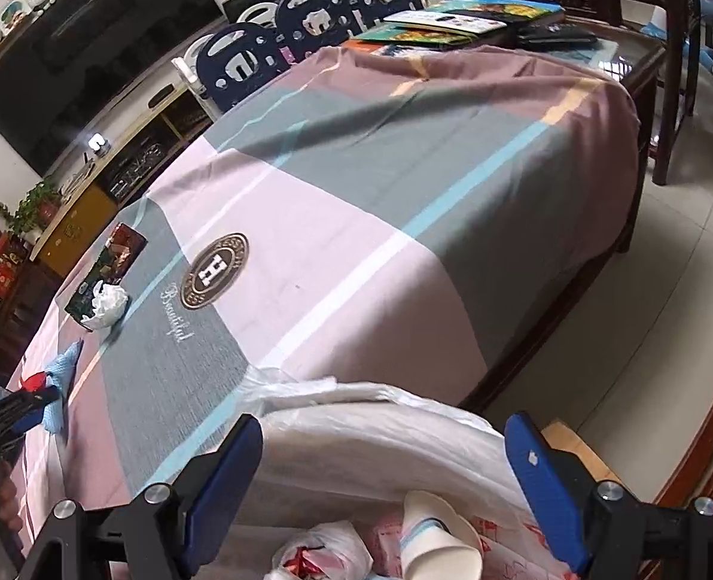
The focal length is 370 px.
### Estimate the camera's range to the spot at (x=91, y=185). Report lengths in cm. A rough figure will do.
174

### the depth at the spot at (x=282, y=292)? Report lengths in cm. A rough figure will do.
25

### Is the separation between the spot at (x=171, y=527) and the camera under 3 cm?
no

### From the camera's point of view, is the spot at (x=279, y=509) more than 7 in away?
yes

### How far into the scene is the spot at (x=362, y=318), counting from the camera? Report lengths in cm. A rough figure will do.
22

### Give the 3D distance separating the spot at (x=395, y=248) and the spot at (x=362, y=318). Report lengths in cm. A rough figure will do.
5

